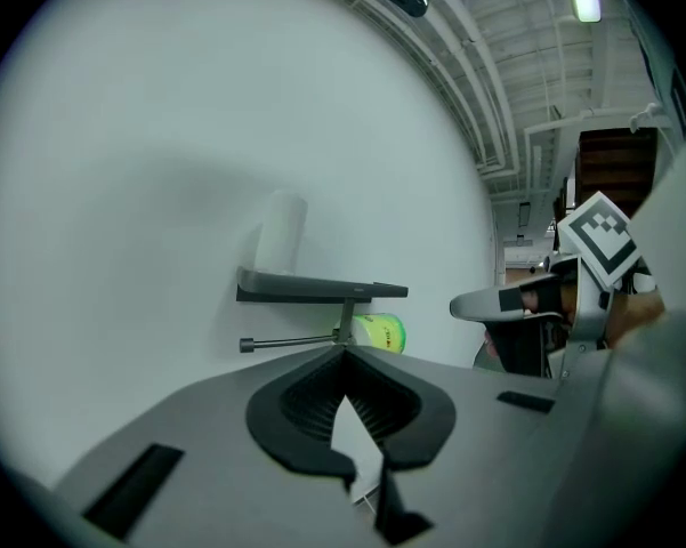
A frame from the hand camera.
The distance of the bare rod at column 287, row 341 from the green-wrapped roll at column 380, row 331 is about 5.5 inches.
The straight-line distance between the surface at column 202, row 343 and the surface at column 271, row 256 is 6.5 inches.
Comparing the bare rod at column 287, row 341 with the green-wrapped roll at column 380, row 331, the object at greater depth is the green-wrapped roll.
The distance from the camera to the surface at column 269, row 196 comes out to 9.5 inches.
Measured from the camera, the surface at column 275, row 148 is 9.3 inches away.
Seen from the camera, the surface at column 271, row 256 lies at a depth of 7.3 inches.
